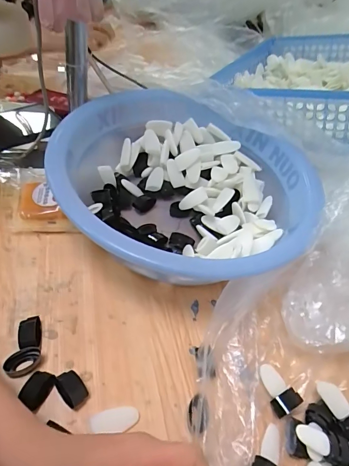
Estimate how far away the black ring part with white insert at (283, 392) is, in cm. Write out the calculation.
Endpoints: (259, 367), (297, 407)
True span: about 5.8 cm
Span in pixels = sqrt((297 - 259)^2 + (407 - 367)^2) = 55 px
Focal length: about 350 px
Distance from the camera = focal length * true span / span in pixels = 350 * 5.8 / 55 = 36.9 cm
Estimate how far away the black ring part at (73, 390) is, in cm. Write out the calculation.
Endpoints: (62, 373), (82, 404)
True span: about 3.6 cm
Span in pixels = sqrt((82 - 62)^2 + (404 - 373)^2) = 37 px
Distance from the camera = focal length * true span / span in pixels = 350 * 3.6 / 37 = 34.1 cm
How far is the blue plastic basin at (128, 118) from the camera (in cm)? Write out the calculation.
Endpoints: (54, 130), (310, 245)
True span: about 37.4 cm
Span in pixels = sqrt((310 - 54)^2 + (245 - 130)^2) = 281 px
Distance from the camera = focal length * true span / span in pixels = 350 * 37.4 / 281 = 46.6 cm
